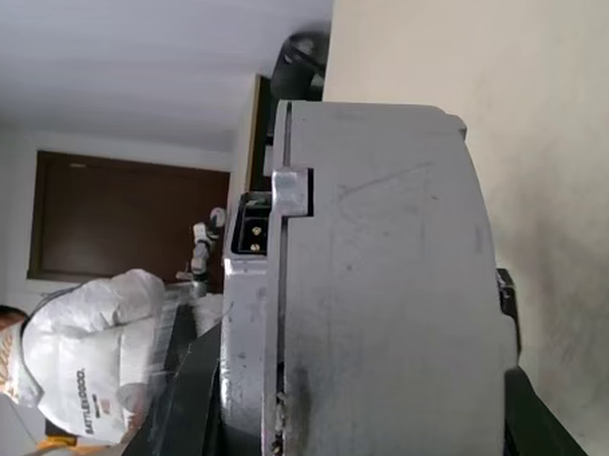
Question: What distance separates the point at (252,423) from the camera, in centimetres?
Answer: 6.7 centimetres from the camera.

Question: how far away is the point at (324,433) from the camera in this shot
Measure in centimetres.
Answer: The point at (324,433) sits about 5.9 centimetres away.

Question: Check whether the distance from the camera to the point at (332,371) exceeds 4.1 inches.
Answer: No.

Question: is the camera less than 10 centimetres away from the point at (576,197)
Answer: No.

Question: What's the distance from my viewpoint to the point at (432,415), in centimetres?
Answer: 6.0 centimetres.

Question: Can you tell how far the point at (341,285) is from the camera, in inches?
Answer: The depth is 2.5 inches.

